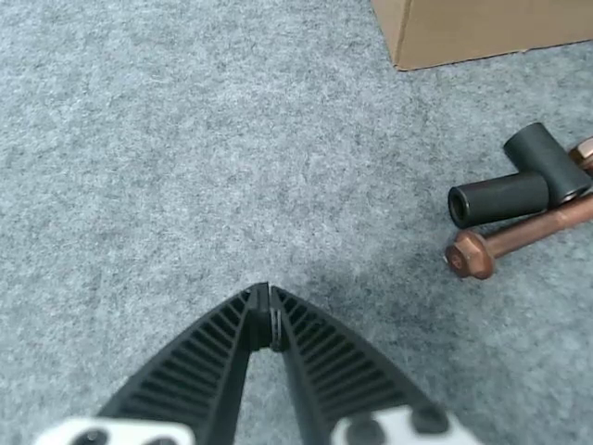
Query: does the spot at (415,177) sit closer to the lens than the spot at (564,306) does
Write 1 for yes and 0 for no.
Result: 0
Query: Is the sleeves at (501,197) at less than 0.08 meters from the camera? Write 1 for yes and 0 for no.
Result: 0
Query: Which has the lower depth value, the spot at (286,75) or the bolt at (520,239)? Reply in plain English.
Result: The nearer one is the bolt at (520,239).
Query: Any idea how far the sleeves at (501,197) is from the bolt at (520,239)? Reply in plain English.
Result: Looks like 0.02 meters.
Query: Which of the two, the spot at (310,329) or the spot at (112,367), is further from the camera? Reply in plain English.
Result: The spot at (112,367), I'd say.
